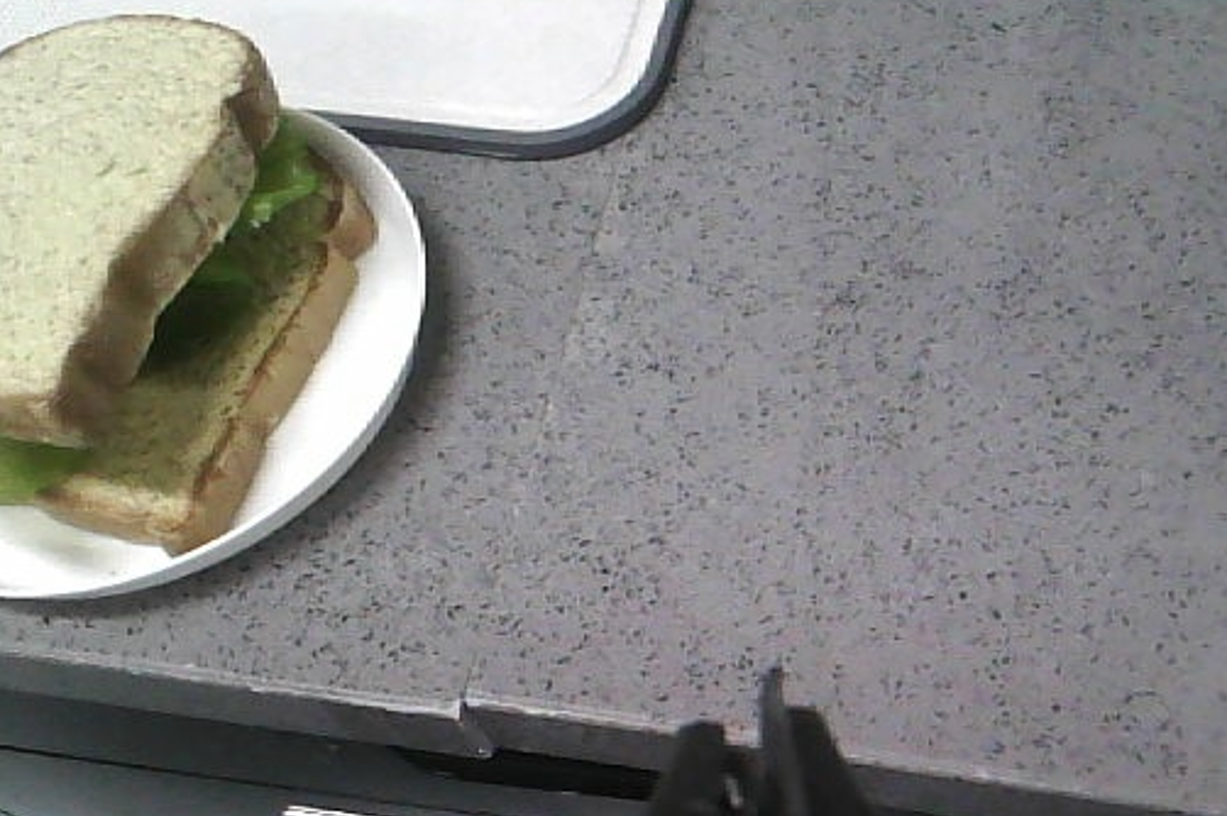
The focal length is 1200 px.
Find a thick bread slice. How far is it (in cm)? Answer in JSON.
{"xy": [169, 475], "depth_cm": 32.9}
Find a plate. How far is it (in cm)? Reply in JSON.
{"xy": [30, 558], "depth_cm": 33.9}
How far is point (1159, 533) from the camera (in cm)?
32.8
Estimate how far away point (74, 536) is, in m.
0.34
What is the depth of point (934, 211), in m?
0.39
